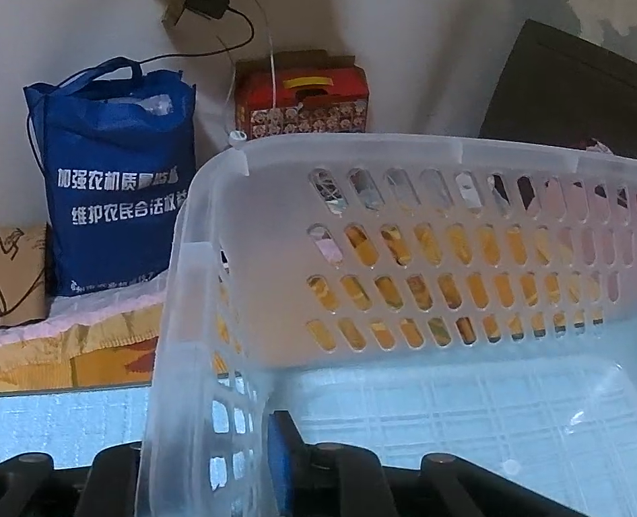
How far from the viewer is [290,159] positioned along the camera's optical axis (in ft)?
0.632

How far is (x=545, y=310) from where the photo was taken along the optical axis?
0.823ft

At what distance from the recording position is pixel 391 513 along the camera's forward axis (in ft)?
0.244

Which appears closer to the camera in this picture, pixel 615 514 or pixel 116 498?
pixel 116 498

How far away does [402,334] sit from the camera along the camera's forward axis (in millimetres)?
241

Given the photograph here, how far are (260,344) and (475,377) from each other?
113 millimetres

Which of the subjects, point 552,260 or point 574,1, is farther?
point 574,1

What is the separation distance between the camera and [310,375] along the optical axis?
0.246 m

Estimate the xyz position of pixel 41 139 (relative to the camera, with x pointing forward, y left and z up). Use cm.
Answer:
(64.0, 39.5, 18.5)

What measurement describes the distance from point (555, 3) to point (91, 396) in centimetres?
124.6

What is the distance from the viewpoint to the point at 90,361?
0.584 m

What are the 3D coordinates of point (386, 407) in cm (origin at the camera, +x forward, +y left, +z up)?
(23.4, -3.4, -7.1)

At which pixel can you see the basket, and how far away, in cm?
(471, 317), 24.1 cm

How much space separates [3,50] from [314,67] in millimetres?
558

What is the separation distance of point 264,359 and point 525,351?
0.469ft

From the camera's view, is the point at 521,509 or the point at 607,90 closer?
the point at 521,509

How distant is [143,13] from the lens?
706 millimetres

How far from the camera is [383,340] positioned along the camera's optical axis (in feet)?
0.792
